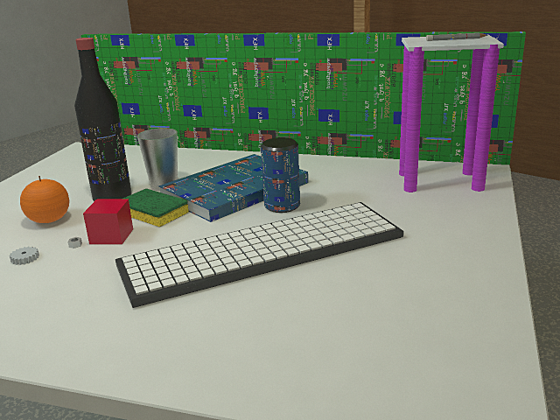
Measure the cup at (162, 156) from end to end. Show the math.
Real span ≈ 11.4 cm
Edge pixels: (155, 128), (169, 181)
Span in the image = √((169 − 155)² + (181 − 128)²) = 55 px
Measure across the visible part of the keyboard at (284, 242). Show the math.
Real span ≈ 42.8 cm
Edge pixels: (123, 283), (384, 218)
Span in the image = √((384 − 123)² + (283 − 218)²) = 269 px
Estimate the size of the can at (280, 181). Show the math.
Real span ≈ 13.1 cm
Edge pixels: (278, 137), (282, 211)
Span in the image = √((282 − 278)² + (211 − 137)²) = 74 px
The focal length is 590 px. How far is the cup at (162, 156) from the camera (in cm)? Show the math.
Depth = focal length × real span ÷ span in the image = 590 × 11.4 ÷ 55 = 122.3 cm
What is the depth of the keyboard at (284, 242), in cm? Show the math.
Depth = focal length × real span ÷ span in the image = 590 × 42.8 ÷ 269 = 93.9 cm
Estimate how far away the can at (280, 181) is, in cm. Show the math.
Depth = focal length × real span ÷ span in the image = 590 × 13.1 ÷ 74 = 104.4 cm
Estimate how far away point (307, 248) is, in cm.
90.0
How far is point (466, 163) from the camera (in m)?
1.17
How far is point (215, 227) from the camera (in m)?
1.02
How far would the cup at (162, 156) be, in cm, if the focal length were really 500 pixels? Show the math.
Depth = focal length × real span ÷ span in the image = 500 × 11.4 ÷ 55 = 103.6 cm
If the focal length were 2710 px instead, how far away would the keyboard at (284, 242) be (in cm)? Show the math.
Depth = focal length × real span ÷ span in the image = 2710 × 42.8 ÷ 269 = 431.2 cm
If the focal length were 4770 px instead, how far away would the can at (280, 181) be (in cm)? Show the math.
Depth = focal length × real span ÷ span in the image = 4770 × 13.1 ÷ 74 = 844.4 cm
